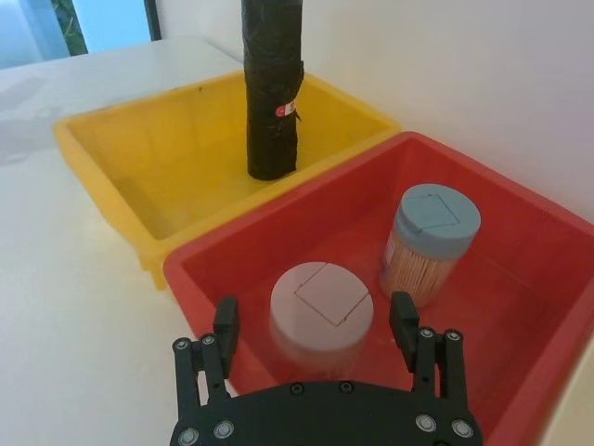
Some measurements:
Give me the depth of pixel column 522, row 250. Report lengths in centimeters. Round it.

Pixel column 522, row 250 sits about 30cm away.

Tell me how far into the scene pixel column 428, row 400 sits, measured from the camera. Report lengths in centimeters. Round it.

It's 11cm away.

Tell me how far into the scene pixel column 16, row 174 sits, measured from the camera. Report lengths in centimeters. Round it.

It's 39cm away.

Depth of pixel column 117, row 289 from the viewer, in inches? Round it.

Close to 12in.

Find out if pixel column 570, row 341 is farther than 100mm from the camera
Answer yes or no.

yes

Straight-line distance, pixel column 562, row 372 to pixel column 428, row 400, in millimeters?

Close to 126mm.

